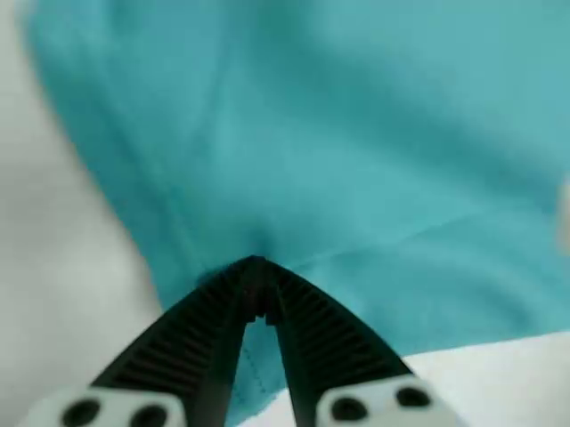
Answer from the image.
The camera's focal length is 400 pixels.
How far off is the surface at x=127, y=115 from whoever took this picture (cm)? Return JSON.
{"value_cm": 12.9}
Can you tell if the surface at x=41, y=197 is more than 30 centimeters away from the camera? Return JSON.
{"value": false}
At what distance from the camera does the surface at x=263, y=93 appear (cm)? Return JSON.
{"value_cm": 13.0}
